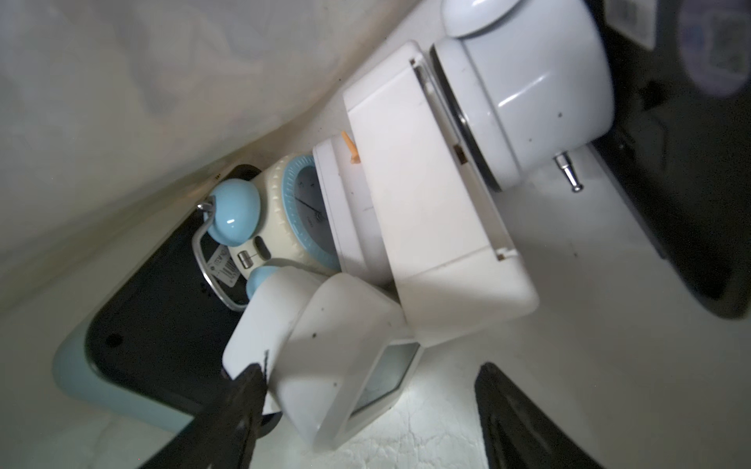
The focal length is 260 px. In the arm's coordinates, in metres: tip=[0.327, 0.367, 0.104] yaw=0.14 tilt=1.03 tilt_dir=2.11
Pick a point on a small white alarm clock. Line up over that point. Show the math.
Small white alarm clock: at (325, 345)
Going straight down, the gripper lands at: (372, 382)
Gap right in the picture ≈ -0.012 m
Gap up in the picture ≈ 0.011 m
Picture right, in the arm's axes = (cos(yaw), sin(yaw)) = (cos(0.14), sin(0.14)) = (0.990, 0.140)
Picture up, in the arm's axes = (-sin(yaw), cos(yaw)) = (-0.140, 0.990)
Move = gap right * picture right + gap up * picture up = -0.012 * (0.990, 0.140) + 0.011 * (-0.140, 0.990) = (-0.013, 0.009) m
New position = tip + move = (0.327, 0.367) + (-0.013, 0.009) = (0.314, 0.376) m
Distance to move = sqrt((-0.013)^2 + 0.009^2) = 0.016 m
Lined up to begin with (within 0.02 m)? 0.016 < 0.02, so yes
